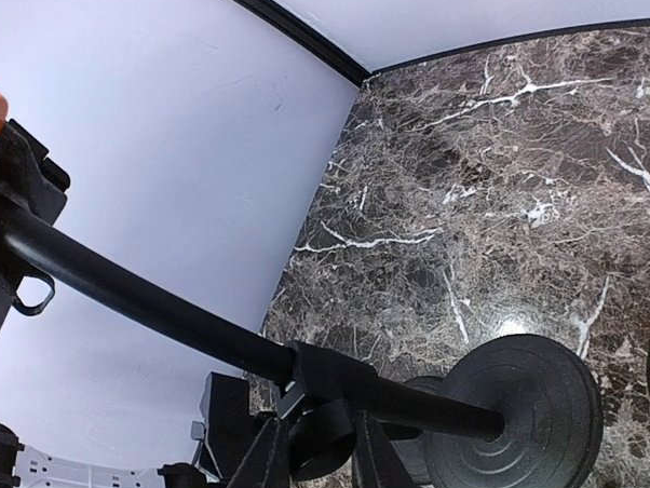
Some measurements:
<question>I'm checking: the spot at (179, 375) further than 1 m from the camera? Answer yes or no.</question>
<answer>No.</answer>
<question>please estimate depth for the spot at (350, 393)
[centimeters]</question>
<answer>11.3</answer>
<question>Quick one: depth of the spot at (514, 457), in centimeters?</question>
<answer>15.4</answer>
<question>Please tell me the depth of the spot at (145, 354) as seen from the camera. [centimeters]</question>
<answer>55.2</answer>
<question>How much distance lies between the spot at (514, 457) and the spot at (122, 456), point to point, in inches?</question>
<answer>26.5</answer>
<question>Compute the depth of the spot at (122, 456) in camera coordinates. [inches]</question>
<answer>21.2</answer>
